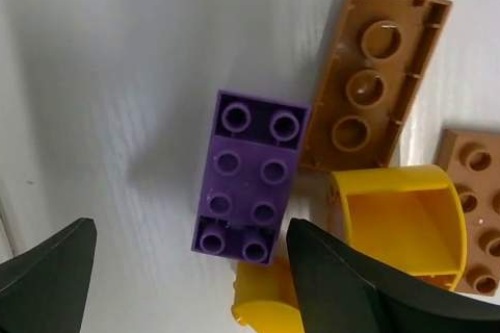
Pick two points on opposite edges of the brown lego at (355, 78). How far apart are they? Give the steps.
Actual span ≈ 3.2 cm
Edges: (324, 69), (414, 95)
Apparent span = √((414 − 324)² + (95 − 69)²) = 94 px
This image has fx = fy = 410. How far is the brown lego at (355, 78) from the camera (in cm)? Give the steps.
Depth = focal length × actual span / apparent span = 410 × 3.2 / 94 = 14.0 cm
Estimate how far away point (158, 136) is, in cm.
16.4
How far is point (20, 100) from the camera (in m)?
0.166
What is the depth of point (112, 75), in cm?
15.8
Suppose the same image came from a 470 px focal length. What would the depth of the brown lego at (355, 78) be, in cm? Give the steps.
Depth = focal length × actual span / apparent span = 470 × 3.2 / 94 = 16.0 cm
